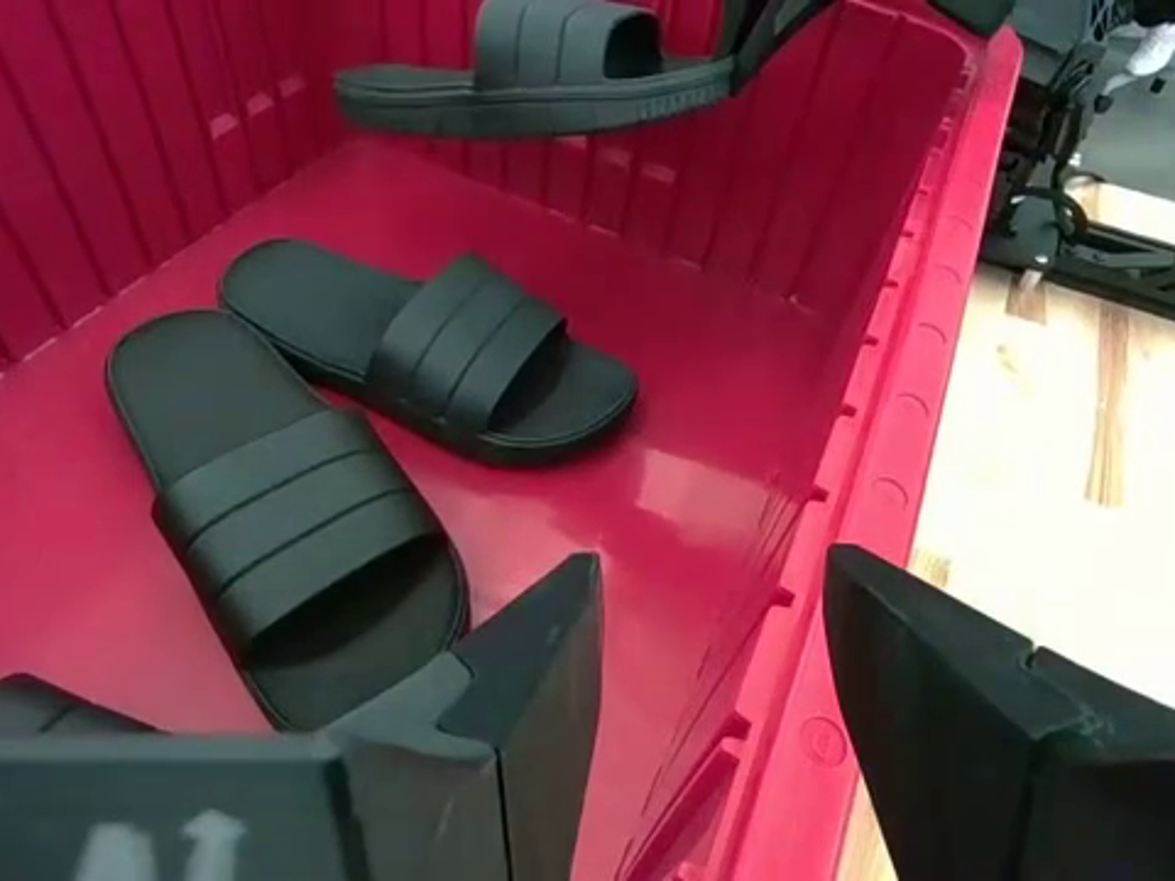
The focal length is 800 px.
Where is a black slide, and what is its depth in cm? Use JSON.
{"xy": [451, 351], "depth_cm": 39.8}
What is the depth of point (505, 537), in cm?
39.4
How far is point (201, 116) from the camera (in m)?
0.46
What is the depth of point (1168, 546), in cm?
44.3
